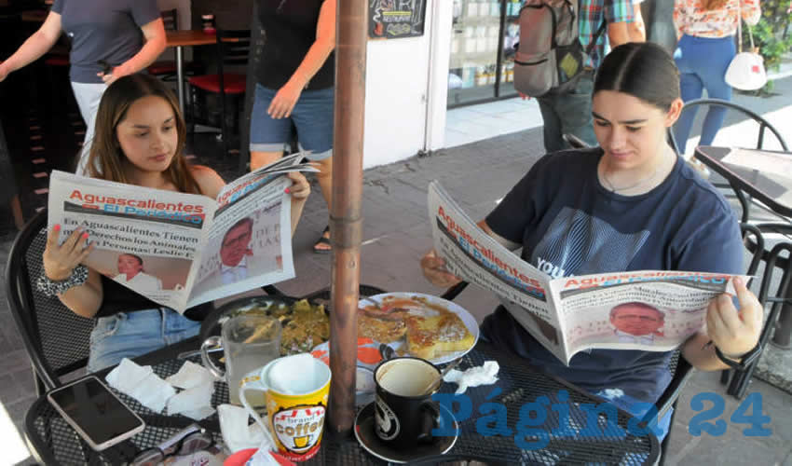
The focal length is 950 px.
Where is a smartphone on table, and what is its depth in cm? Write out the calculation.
Position in the image: (95, 412)
Edge pixels: (55, 389), (134, 434)
Apparent span = sqrt((134 - 55)^2 + (434 - 389)^2) = 91 px
True span ≈ 12.4 cm
Depth = focal length * true span / apparent span = 950 * 12.4 / 91 = 129.5 cm
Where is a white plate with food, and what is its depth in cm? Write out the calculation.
Position in the image: (418, 325)
Edge pixels: (358, 312), (478, 338)
Apparent span = sqrt((478 - 358)^2 + (338 - 312)^2) = 123 px
True span ≈ 19.9 cm
Depth = focal length * true span / apparent span = 950 * 19.9 / 123 = 153.7 cm
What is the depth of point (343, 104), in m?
1.120
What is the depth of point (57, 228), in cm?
146.9
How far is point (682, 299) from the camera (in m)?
1.423
